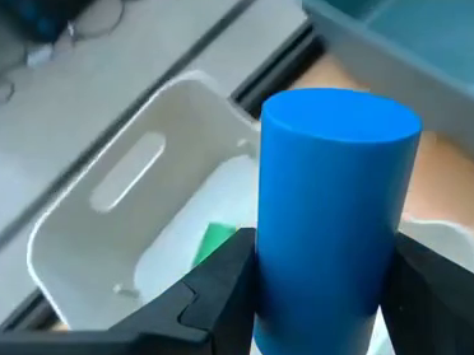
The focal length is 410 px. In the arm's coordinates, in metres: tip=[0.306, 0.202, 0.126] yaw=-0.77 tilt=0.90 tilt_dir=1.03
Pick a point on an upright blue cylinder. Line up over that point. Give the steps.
Upright blue cylinder: at (334, 234)
Where the gripper would land: (312, 253)
Gap right in the image ≈ 0.010 m
Gap up in the image ≈ -0.007 m (as if seen from straight overhead; perspective puts the point's pixel above the landing spot)
Image right, in the arm's axes = (cos(yaw), sin(yaw)) = (cos(-0.77), sin(-0.77)) = (0.718, -0.696)
Image up, in the arm's axes = (-sin(yaw), cos(yaw)) = (0.696, 0.718)
Move = gap right · image right + gap up · image up = 0.010 · (0.718, -0.696) + (-0.007) · (0.696, 0.718) = (0.002, -0.012) m
Goal = tip + move = (0.306, 0.202) + (0.002, -0.012) = (0.308, 0.190) m
Distance to move = √(0.002² + (-0.012)²) = 0.012 m
Lined up before the move (within 0.02 m)? 0.012 < 0.02, so yes
